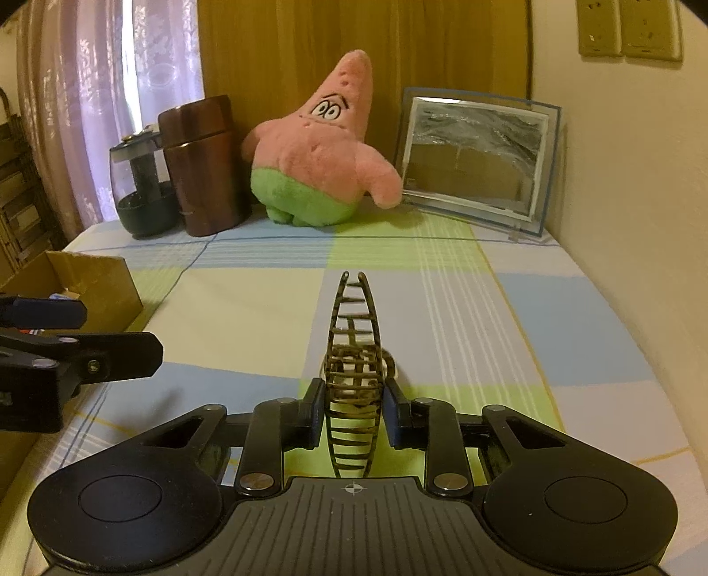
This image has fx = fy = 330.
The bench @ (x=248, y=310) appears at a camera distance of 28.8 centimetres.
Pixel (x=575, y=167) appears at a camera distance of 30.7 centimetres.
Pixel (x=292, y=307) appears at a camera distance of 28.9 centimetres.
